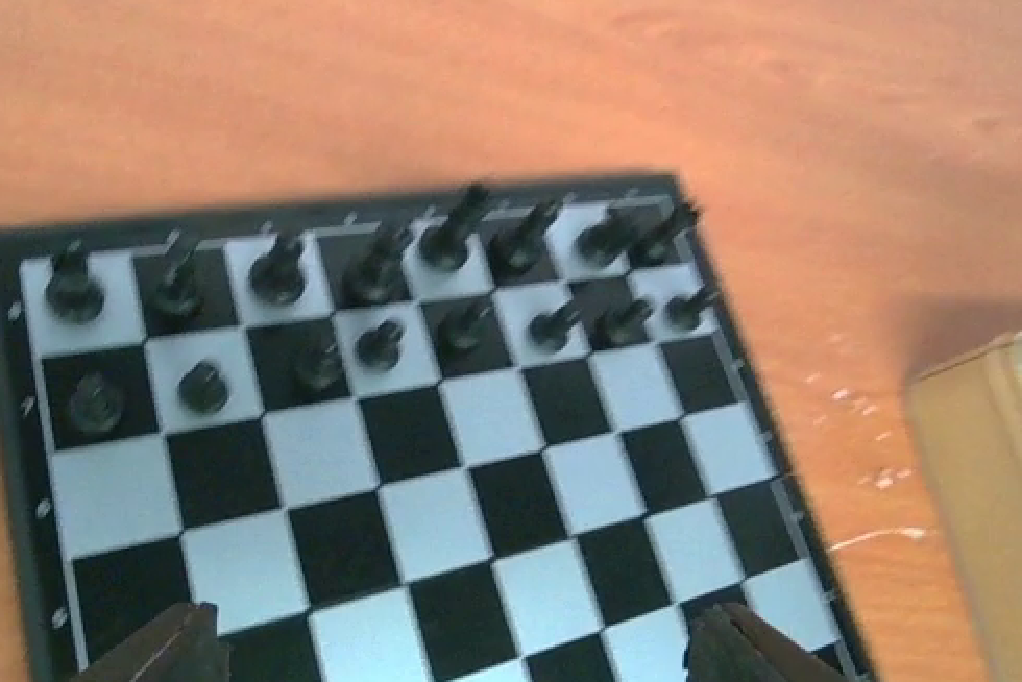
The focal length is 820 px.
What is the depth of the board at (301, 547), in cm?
28.9
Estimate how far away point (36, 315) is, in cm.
25.3
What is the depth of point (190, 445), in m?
0.254
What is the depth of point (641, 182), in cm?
35.8
